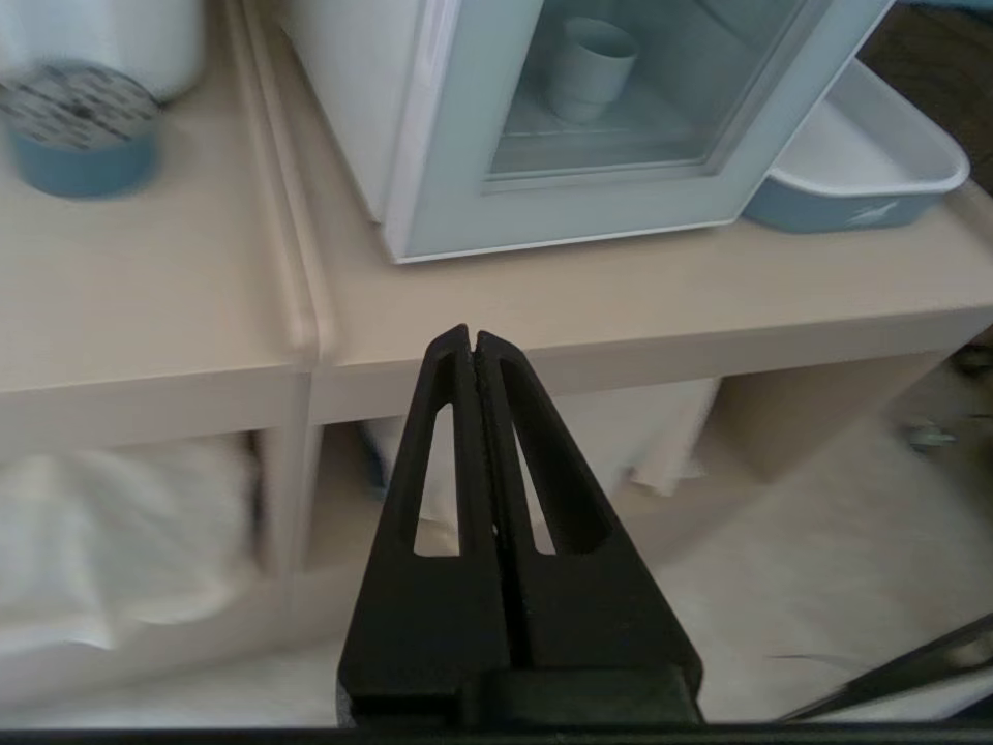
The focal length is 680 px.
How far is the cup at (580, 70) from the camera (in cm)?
64.4
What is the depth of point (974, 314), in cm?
75.2
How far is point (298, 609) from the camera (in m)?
1.04
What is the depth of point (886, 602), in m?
1.58
